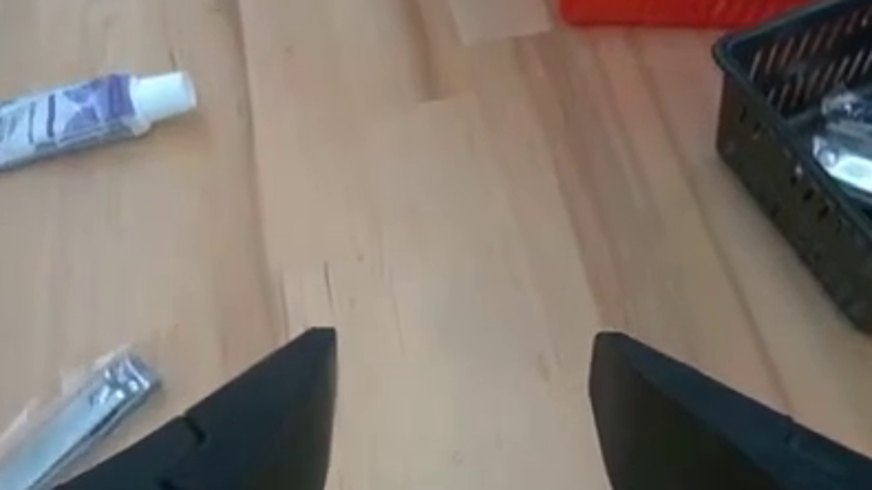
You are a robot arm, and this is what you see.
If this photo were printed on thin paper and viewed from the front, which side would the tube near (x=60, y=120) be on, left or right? left
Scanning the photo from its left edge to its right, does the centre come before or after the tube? after
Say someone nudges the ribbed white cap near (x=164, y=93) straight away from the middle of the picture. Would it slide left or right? left
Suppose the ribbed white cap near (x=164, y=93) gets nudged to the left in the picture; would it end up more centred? no
